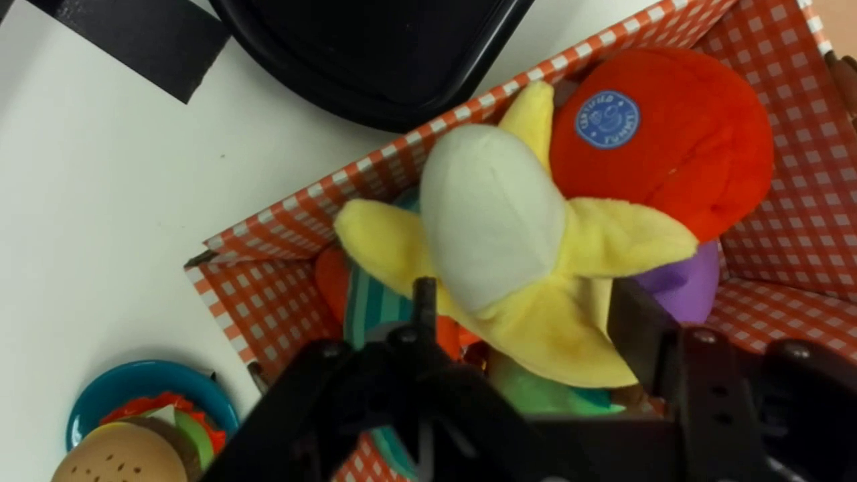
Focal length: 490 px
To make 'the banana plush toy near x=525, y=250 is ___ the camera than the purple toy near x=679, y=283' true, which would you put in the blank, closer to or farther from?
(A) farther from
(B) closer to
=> B
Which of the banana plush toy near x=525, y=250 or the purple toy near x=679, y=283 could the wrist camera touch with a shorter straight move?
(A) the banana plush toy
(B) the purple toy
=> A
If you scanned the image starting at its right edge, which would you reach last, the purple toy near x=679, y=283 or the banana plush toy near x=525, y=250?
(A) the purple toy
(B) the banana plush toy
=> B
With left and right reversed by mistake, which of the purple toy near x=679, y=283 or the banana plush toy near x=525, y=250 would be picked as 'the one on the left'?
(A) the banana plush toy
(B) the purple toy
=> B
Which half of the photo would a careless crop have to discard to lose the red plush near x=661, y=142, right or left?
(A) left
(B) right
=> B
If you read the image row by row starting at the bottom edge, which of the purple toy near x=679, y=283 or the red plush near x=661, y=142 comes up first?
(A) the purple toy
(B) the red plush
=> A
